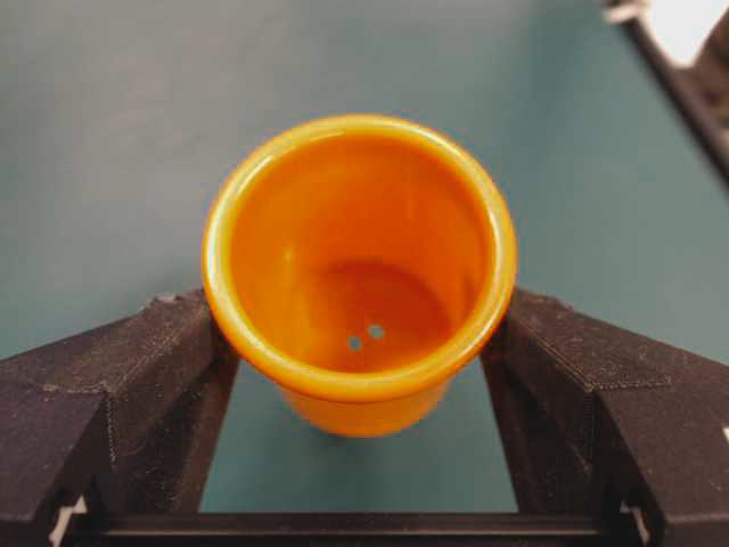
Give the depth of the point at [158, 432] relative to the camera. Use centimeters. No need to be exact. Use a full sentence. The point at [158, 432] is at a depth of 13 centimeters.
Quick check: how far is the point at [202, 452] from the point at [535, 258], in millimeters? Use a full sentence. A string stretched from the point at [202, 452] to the point at [535, 258] would measure 125 millimeters.
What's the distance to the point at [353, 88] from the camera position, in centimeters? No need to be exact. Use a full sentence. Relative to the camera, the point at [353, 88] sits at a depth of 24 centimeters.
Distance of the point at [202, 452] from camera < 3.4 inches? no
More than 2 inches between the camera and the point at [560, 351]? yes
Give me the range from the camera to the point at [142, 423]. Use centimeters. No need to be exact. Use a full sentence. Seen from the camera, the point at [142, 423] lies at a depth of 11 centimeters.
